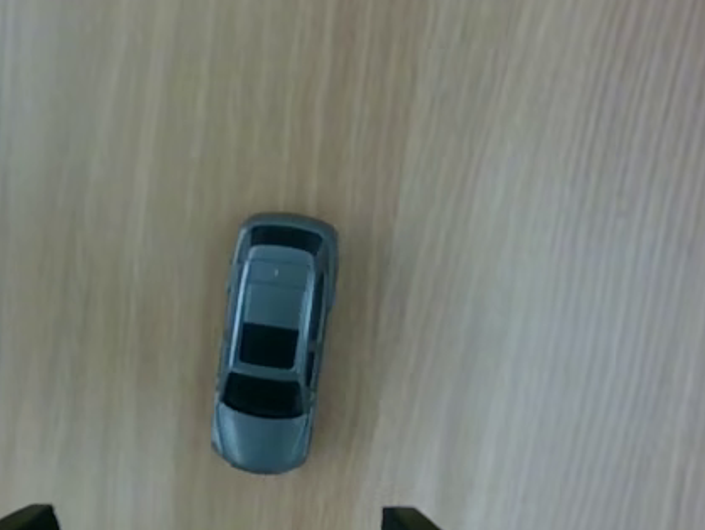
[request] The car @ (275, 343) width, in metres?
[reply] About 0.025 metres
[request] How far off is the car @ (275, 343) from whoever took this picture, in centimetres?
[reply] About 16.2 centimetres
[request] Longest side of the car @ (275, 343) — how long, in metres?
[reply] About 0.067 metres
